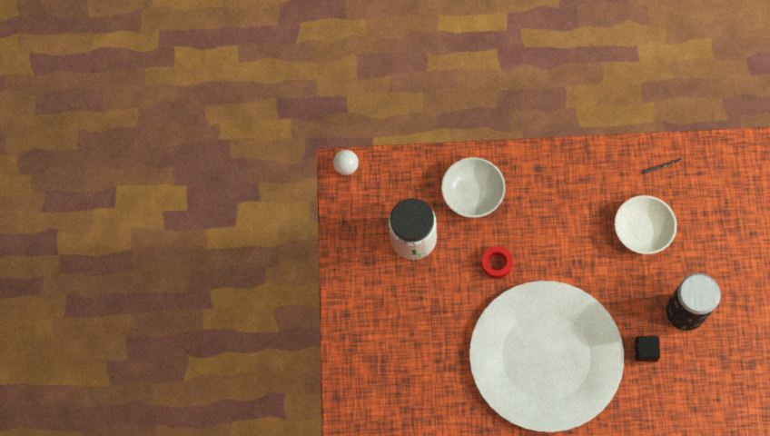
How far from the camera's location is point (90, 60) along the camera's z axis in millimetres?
3282

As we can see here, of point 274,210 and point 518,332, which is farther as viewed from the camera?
point 274,210

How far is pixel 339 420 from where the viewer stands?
6.857ft

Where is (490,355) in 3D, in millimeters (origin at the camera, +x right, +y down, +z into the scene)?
(173, 224, 2101)

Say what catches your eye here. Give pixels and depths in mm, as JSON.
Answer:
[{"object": "plate", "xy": [547, 356], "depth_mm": 2103}]

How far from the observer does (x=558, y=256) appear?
7.081ft

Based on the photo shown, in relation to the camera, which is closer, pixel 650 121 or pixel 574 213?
pixel 574 213

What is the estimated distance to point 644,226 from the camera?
2.163 meters

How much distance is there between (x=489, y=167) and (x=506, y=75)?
1071mm

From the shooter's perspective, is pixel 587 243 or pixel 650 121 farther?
pixel 650 121

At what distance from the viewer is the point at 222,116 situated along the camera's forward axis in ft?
10.557

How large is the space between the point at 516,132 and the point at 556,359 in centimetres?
115.8

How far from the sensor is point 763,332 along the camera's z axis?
6.900 feet

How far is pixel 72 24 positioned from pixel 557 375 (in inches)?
70.90

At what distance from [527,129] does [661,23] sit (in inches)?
17.58

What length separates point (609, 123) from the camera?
3.166 metres

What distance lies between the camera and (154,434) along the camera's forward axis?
2980 millimetres

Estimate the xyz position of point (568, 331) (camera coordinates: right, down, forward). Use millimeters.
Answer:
(302, 186, 2114)
